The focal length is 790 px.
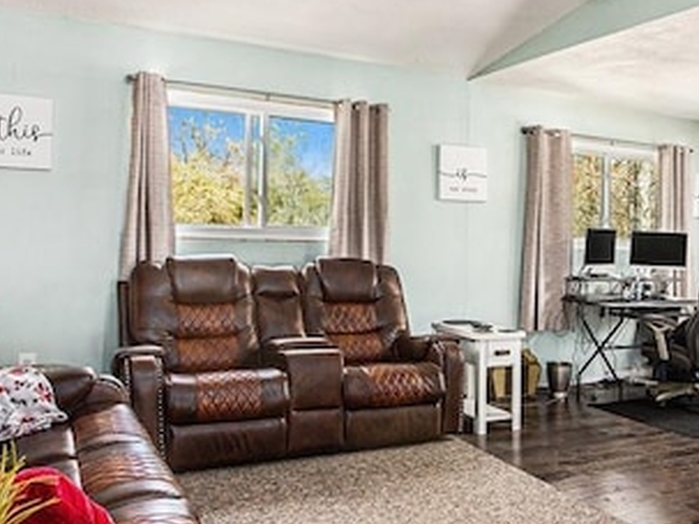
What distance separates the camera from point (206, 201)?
523 cm

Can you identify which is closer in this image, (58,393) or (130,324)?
(58,393)

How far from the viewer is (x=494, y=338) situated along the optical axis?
4.98 m

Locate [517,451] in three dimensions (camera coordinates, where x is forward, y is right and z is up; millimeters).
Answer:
(4439, 967, -1080)

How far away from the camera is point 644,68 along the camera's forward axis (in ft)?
16.5

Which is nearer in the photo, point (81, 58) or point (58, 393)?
point (58, 393)

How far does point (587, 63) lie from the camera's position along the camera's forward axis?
5.03 m

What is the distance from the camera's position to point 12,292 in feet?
15.8

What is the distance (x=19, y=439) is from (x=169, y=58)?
261 cm

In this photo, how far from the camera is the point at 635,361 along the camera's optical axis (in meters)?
6.59

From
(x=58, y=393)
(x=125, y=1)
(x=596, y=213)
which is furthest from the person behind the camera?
(x=596, y=213)

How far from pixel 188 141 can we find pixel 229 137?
0.26 m

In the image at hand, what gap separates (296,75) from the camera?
17.6 feet

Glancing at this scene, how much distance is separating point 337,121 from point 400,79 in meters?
0.62

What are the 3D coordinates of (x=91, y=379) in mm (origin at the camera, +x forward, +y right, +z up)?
(3811, -1125, -523)

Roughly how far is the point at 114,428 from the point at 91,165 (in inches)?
80.3

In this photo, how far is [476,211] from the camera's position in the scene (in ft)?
19.5

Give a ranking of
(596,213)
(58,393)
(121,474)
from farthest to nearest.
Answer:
(596,213), (58,393), (121,474)

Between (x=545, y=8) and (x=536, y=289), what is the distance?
223 cm

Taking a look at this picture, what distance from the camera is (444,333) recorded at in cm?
522

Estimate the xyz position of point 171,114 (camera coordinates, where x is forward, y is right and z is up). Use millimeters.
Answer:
(5158, -1071, 924)

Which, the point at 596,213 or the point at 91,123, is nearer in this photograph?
the point at 91,123

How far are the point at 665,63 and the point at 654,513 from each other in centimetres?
293
